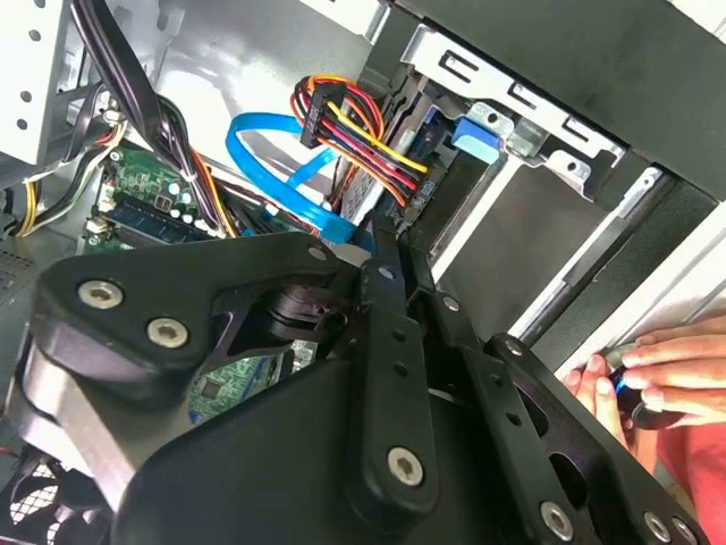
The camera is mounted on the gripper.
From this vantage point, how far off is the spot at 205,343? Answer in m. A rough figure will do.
0.07
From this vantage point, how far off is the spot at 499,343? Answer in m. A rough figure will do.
0.12
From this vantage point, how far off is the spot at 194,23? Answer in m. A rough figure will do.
0.28
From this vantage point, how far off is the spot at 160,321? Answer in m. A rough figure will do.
0.07
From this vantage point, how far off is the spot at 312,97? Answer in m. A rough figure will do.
0.17
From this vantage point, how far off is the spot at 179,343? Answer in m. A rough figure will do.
0.07
